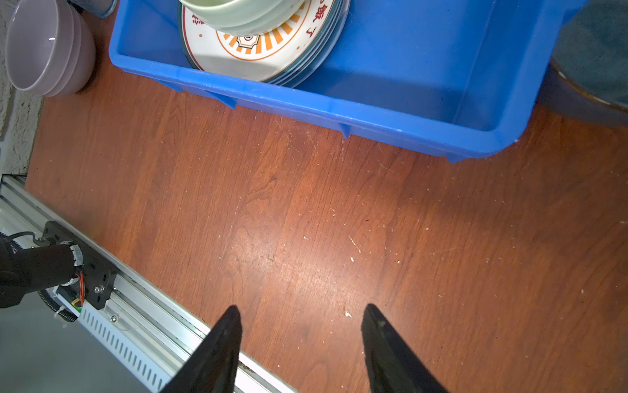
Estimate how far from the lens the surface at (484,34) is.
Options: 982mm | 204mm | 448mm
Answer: 204mm
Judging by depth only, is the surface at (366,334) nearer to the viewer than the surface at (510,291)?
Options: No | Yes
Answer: Yes
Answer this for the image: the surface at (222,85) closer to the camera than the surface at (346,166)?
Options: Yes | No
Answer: Yes
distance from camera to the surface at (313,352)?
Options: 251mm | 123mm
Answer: 251mm
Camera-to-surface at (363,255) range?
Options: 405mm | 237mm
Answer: 237mm
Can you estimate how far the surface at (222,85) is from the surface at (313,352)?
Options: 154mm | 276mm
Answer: 276mm
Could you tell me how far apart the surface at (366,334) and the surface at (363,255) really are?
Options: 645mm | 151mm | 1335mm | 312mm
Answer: 151mm
